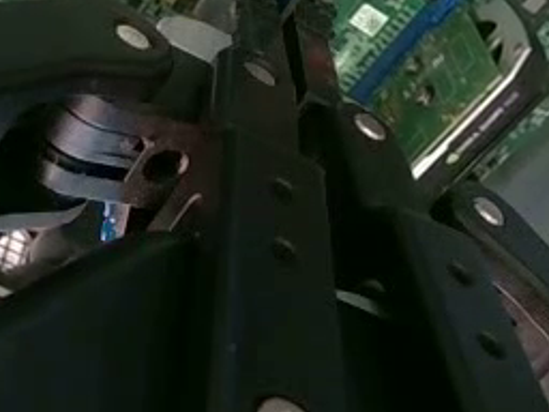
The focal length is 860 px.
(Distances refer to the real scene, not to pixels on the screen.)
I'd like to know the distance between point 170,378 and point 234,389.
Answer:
approx. 0.9 centimeters
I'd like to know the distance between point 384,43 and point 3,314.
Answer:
approx. 31.2 centimeters
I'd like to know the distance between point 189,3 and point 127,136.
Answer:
approx. 24.6 centimeters
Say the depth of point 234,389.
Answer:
approx. 6.8 centimeters
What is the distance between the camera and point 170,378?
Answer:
approx. 7.4 centimeters
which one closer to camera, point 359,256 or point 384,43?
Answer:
point 359,256
